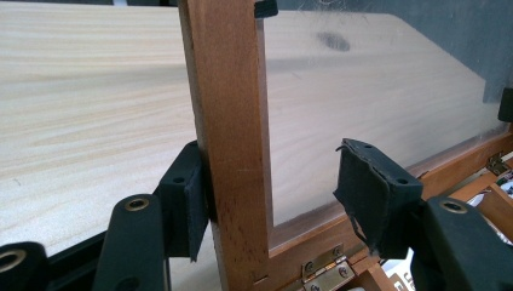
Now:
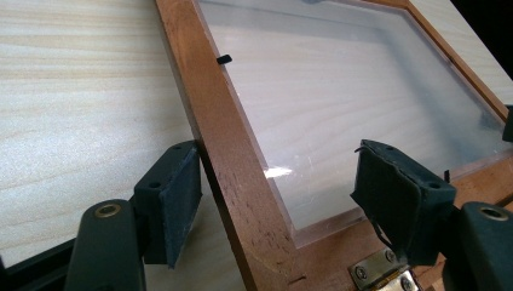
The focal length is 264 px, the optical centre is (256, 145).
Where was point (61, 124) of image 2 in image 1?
[83, 194]
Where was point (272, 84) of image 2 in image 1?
hidden
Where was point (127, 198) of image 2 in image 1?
hidden
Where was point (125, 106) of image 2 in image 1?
[128, 172]
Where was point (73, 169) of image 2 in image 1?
[94, 225]
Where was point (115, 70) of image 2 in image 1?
[119, 148]
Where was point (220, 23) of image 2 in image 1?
hidden
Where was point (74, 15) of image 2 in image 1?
[87, 114]
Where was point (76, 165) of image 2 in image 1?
[96, 222]
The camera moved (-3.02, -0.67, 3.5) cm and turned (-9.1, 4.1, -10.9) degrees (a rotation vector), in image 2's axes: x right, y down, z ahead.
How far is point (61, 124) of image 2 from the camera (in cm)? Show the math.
Match in image 1: (83, 194)
Lens distortion: small
Without the rotation = (83, 194) rotated by (9.1, -4.1, 10.9) degrees = (54, 116)
Disparity in y = 116 - 124 = -8 px, too small to triangulate
Estimated depth ≈ 11.1 cm
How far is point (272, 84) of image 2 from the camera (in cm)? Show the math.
Match in image 1: hidden, so can't triangulate
Estimated depth ≈ 17.6 cm
